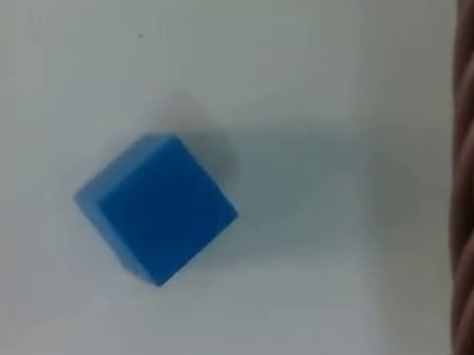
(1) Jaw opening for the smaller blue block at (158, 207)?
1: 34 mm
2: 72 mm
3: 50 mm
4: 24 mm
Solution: 1
